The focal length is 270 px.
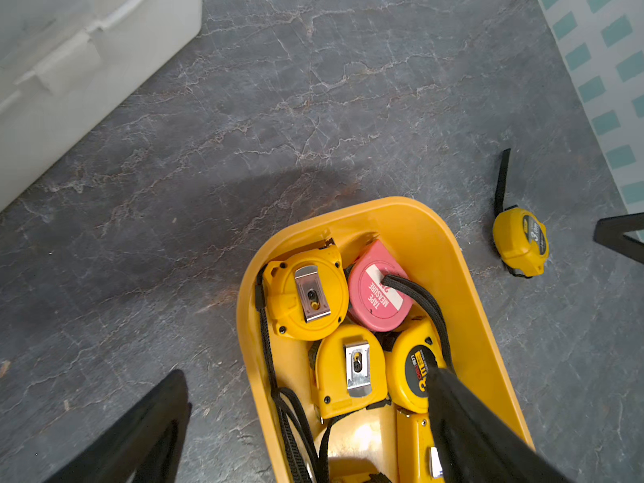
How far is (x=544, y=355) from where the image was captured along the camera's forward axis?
31.3 centimetres

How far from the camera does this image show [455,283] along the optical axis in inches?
8.21

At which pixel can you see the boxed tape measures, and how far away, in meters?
[349, 368], 0.194 meters

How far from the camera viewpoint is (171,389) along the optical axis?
0.08m

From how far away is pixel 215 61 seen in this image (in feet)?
0.74

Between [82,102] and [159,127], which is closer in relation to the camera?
[82,102]

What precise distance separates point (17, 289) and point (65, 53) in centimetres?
13.1

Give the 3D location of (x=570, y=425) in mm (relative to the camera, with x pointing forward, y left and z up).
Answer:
(308, -261, -182)

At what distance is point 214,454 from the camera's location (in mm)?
177

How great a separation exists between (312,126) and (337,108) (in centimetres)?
3.6

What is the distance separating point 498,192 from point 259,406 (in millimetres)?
336

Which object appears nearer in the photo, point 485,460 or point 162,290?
point 485,460

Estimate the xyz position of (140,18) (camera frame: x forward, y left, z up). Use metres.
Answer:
(0.151, 0.109, 0.125)

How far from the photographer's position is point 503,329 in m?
0.30

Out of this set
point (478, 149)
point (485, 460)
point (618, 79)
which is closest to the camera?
point (485, 460)

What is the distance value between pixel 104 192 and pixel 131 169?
0.076ft

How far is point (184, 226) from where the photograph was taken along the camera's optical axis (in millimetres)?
194

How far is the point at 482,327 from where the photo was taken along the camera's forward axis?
20.0 cm
